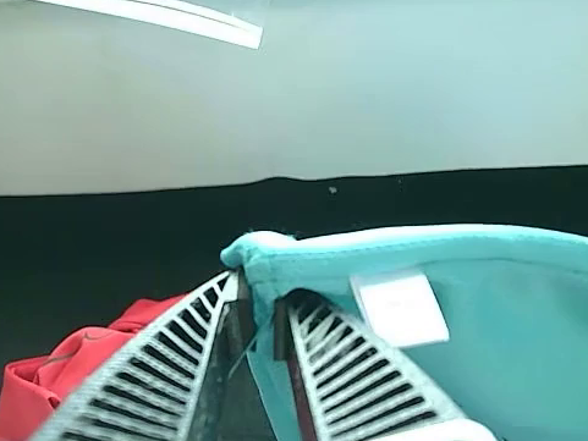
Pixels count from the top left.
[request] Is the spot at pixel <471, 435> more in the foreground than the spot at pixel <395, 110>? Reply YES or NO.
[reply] YES.
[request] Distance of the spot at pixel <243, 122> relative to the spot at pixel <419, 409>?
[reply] The actual distance between the spot at pixel <419, 409> and the spot at pixel <243, 122> is close to 92.7 cm.
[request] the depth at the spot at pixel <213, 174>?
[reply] The spot at pixel <213, 174> sits 106.2 cm from the camera.
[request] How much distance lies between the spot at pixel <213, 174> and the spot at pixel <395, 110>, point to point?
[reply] Straight-line distance, the spot at pixel <213, 174> to the spot at pixel <395, 110>: 36.1 cm.
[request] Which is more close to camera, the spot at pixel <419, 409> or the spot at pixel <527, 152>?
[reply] Between the spot at pixel <419, 409> and the spot at pixel <527, 152>, the one closer to the camera is the spot at pixel <419, 409>.
